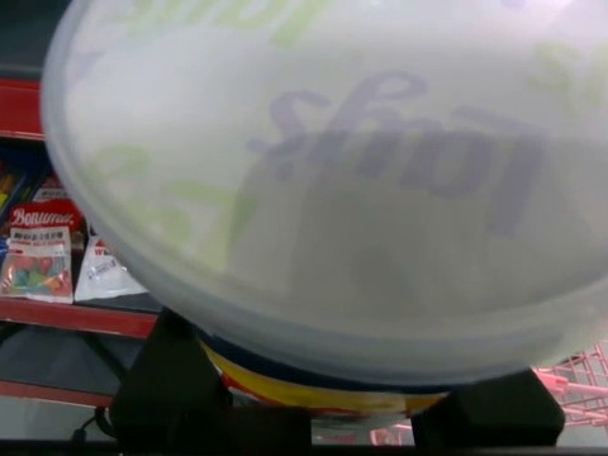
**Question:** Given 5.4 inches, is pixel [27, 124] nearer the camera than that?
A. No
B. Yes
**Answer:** A.

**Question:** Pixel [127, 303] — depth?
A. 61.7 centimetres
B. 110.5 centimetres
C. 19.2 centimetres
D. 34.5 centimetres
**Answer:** A.

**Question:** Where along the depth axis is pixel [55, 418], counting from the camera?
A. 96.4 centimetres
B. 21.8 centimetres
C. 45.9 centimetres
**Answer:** A.

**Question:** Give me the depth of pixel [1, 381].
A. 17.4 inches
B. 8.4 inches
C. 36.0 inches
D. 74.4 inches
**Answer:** C.

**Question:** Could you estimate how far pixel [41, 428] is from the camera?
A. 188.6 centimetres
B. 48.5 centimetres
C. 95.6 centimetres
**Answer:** C.

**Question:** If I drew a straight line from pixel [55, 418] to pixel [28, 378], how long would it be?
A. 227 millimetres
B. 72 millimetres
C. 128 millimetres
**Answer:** C.

